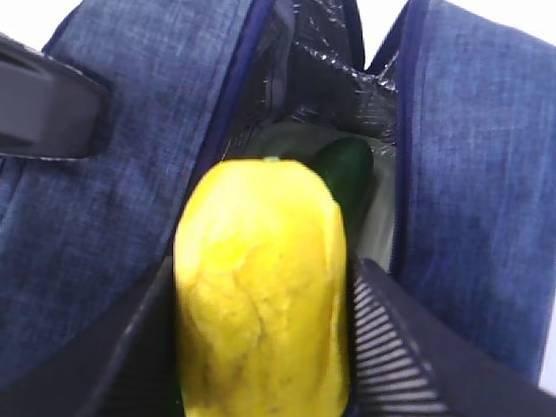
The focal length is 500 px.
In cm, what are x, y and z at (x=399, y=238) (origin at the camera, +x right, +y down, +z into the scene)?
(3.6, 0.9, 14.8)

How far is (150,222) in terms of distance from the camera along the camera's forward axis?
0.148 metres

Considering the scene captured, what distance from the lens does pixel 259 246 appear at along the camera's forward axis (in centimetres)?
10.0

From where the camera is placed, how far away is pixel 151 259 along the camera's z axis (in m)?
0.148

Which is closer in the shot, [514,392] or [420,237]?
[514,392]

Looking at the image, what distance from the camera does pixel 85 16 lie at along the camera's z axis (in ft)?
0.476

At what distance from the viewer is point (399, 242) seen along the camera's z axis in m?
0.148

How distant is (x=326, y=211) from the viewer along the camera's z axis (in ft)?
0.363

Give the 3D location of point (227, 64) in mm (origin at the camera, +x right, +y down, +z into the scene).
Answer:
(-14, -41, 140)

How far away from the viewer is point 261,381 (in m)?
0.102

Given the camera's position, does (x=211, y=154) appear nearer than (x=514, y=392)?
No

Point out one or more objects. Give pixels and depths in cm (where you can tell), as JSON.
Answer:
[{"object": "yellow lemon", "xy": [261, 310], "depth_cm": 10.0}, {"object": "dark green cucumber", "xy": [347, 167]}, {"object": "lunch box", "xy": [287, 142]}]

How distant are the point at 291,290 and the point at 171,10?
0.303 feet

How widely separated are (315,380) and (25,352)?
8.7cm

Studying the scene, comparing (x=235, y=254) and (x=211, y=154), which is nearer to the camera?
(x=235, y=254)

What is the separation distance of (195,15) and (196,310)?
87mm

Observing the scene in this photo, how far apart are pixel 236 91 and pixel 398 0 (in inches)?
12.27

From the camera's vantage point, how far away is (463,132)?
148 millimetres
